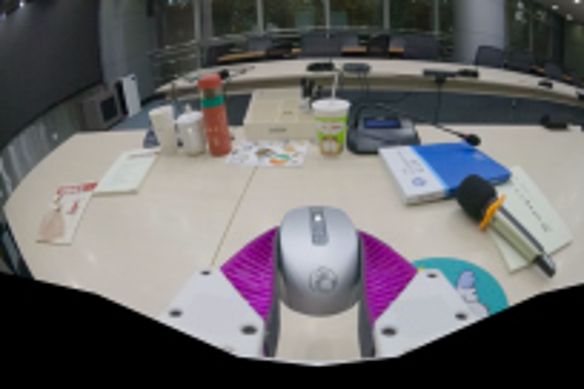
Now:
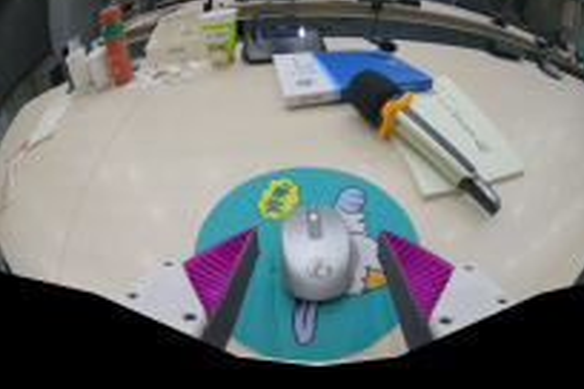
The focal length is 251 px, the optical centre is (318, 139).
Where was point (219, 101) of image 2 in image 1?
[341, 193]
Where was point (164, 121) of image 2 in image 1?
[291, 209]
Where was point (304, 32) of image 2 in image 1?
[401, 124]
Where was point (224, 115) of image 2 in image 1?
[352, 209]
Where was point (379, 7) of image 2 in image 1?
[442, 81]
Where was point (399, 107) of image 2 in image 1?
[496, 207]
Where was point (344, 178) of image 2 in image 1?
[461, 264]
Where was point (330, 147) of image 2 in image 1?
[447, 240]
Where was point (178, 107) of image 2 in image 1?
[301, 195]
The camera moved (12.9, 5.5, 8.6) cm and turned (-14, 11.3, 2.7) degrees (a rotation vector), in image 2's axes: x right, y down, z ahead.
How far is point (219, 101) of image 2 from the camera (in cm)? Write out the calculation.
Match in image 1: (341, 193)
Lens distortion: too large to triangulate
Depth by eye ~ 42.8 cm
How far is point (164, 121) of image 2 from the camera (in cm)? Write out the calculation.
Match in image 1: (291, 209)
Lens distortion: too large to triangulate
Depth by eye ~ 37.8 cm
